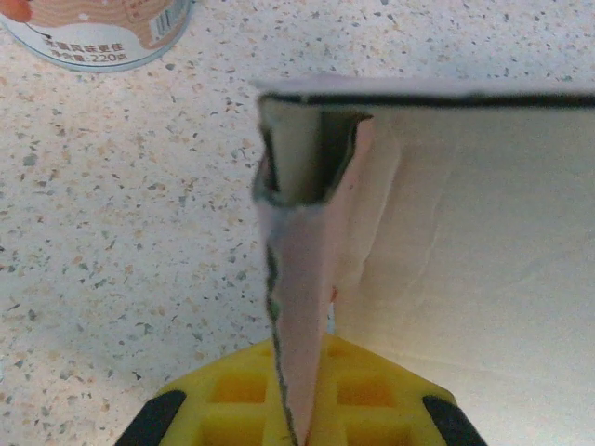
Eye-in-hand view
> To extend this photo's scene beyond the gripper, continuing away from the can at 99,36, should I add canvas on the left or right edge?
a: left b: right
b: right
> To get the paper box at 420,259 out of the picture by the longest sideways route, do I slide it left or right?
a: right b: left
b: left
